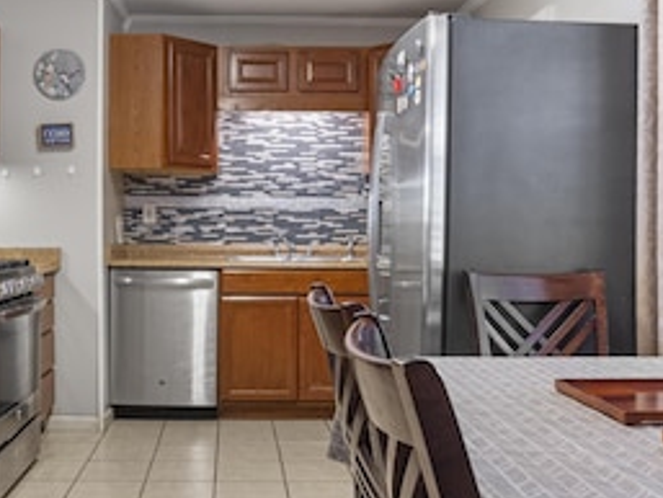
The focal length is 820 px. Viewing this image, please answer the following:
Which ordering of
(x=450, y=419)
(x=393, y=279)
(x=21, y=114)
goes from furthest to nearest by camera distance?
1. (x=21, y=114)
2. (x=393, y=279)
3. (x=450, y=419)

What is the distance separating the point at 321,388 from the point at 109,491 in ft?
5.33

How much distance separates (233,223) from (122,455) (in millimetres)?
1866

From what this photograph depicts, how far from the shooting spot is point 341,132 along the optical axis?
5.41m

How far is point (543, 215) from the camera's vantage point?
2905mm

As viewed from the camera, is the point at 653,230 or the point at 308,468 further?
the point at 308,468

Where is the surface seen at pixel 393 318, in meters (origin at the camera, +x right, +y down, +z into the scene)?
(0.23, 0.27, 3.32)

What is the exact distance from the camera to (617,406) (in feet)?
4.95

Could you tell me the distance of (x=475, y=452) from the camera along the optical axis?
1254mm

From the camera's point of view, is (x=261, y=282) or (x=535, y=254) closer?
(x=535, y=254)

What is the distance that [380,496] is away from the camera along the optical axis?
1362mm

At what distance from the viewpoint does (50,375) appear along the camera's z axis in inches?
163

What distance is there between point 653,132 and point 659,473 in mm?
1777

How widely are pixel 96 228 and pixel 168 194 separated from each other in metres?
0.95

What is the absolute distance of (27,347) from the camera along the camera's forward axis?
351 centimetres

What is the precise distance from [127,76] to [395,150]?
2046mm

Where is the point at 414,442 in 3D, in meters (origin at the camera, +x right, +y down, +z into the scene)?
(0.08, 0.20, 0.88)

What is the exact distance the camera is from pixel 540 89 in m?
2.90

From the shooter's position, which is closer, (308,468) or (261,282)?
(308,468)

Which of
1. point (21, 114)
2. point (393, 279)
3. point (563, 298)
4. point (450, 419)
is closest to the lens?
point (450, 419)

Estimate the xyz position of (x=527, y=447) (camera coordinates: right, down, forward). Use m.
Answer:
(0.29, 0.30, 1.29)

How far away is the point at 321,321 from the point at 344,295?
3.25 meters

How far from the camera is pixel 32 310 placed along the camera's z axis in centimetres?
357
